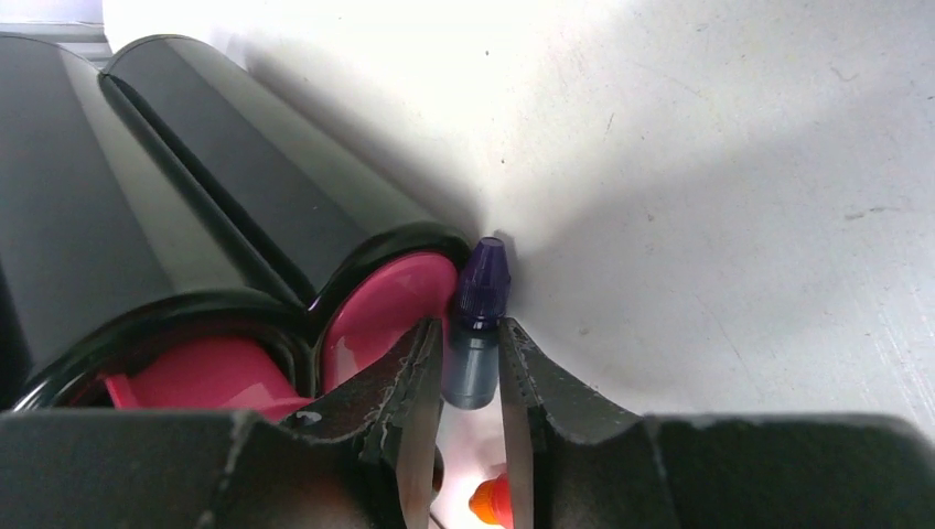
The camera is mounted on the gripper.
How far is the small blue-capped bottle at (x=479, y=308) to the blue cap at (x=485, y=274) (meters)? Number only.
0.011
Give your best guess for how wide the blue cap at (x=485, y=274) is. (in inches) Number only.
0.6
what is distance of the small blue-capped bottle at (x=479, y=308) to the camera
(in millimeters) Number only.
146
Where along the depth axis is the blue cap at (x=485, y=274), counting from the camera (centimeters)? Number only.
14.4
